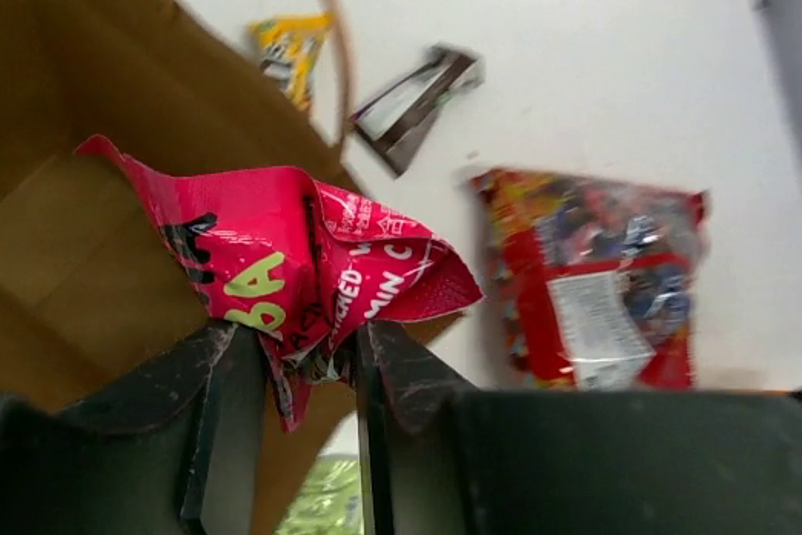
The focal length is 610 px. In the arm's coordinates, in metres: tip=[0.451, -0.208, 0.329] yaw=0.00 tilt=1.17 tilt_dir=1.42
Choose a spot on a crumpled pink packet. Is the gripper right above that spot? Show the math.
Crumpled pink packet: at (300, 257)
Spot straight below the gripper: (312, 299)
Error right in the picture ≈ -0.010 m
Error up in the picture ≈ 0.005 m
Picture right, in the arm's axes = (cos(yaw), sin(yaw)) = (cos(0.00), sin(0.00)) = (1.000, 0.000)
Picture up, in the arm's axes = (-sin(yaw), cos(yaw)) = (0.000, 1.000)
Move = error right × picture right + error up × picture up = -0.010 × (1.000, 0.000) + 0.005 × (0.000, 1.000) = (-0.010, 0.005) m
Target = tip + move = (0.451, -0.208) + (-0.010, 0.005) = (0.441, -0.203) m
Length of the move = √((-0.010)² + 0.005²) = 0.011 m
Lined up (within 0.02 m)? 0.011 < 0.02, so yes
